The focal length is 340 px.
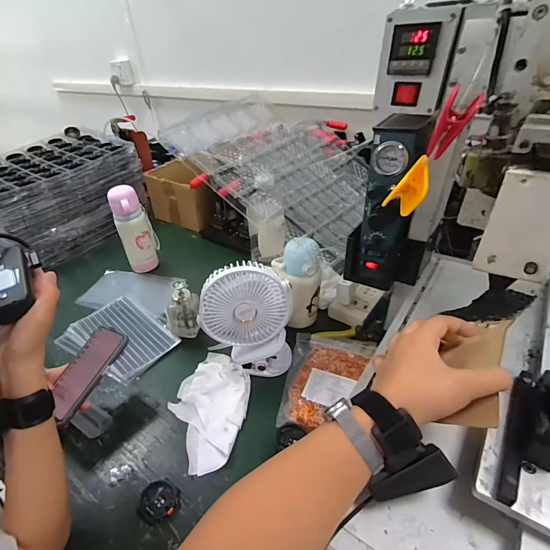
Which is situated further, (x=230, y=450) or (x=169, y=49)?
(x=169, y=49)

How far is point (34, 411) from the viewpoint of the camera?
32.9 cm

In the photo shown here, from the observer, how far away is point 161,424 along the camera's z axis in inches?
20.38

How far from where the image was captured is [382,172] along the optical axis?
0.507 meters

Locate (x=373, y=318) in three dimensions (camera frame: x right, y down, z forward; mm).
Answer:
(193, 92, 707)

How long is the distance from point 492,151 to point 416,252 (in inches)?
9.40

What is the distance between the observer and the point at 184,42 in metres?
1.253

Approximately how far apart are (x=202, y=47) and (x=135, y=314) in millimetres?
1009

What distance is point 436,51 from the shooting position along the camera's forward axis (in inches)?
16.75

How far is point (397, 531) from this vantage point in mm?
291

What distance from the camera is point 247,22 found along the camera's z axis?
1133 mm

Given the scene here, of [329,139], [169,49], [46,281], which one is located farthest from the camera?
[169,49]

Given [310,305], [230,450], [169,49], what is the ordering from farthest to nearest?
1. [169,49]
2. [310,305]
3. [230,450]

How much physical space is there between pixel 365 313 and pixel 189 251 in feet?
1.720

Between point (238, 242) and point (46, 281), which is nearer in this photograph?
point (46, 281)

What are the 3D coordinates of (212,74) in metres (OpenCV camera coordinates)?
(-0.234, -0.711, 1.273)

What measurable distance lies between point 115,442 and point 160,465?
3.36 inches

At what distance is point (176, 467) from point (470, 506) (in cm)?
35.7

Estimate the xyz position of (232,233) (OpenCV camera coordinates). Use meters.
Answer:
(-0.127, -0.112, 0.972)

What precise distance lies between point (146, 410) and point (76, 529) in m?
0.185

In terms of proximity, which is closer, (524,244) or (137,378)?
(524,244)

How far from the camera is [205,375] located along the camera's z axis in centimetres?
58.6

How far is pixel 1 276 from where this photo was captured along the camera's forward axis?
33.8 centimetres
